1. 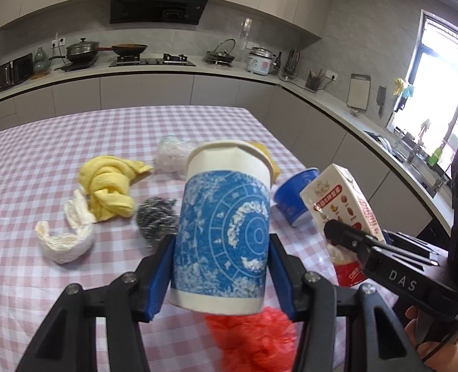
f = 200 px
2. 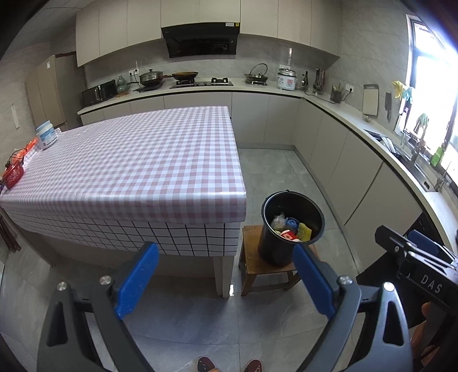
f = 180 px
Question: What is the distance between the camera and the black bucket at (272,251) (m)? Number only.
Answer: 0.609

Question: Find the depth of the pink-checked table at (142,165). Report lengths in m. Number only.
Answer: 0.430

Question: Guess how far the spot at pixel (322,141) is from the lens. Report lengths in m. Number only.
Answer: 1.484

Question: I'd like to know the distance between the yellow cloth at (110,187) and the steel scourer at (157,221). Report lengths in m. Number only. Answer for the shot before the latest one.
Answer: 0.085

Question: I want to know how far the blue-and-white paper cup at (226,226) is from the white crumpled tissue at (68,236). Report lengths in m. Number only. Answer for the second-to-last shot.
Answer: 0.191

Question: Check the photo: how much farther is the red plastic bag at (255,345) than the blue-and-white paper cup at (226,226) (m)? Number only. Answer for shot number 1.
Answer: 0.036

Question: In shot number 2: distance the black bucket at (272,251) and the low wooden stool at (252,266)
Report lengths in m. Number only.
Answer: 0.132

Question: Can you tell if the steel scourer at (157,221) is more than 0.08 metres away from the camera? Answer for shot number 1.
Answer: yes

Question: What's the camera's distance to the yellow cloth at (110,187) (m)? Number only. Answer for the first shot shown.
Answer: 0.224

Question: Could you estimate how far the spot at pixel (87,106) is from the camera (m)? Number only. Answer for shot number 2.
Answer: 1.692

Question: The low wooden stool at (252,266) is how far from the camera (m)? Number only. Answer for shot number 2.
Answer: 0.684

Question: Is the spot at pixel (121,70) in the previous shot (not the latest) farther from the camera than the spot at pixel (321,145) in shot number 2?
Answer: no

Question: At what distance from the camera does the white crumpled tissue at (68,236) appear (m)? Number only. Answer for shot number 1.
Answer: 0.161

